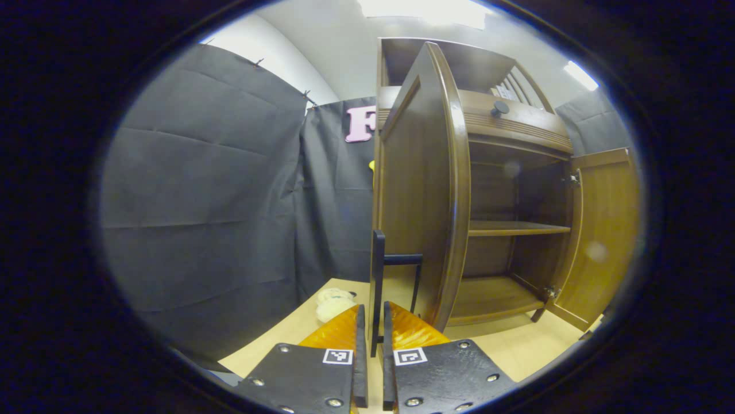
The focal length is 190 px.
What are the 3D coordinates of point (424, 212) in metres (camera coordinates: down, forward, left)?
(0.001, 0.108, -0.035)

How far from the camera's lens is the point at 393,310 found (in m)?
0.09

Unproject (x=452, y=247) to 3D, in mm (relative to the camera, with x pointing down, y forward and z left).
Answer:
(20, 77, -40)

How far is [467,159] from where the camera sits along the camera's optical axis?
0.248ft

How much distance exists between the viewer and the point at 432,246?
3.74 inches

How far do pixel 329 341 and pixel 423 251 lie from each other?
0.252 ft

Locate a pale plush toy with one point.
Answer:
(333,305)

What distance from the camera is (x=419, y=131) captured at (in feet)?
0.37

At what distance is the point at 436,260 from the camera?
89 millimetres

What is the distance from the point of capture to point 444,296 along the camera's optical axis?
3.05 inches

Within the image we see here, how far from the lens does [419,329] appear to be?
69 mm

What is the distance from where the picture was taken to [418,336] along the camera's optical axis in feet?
0.21
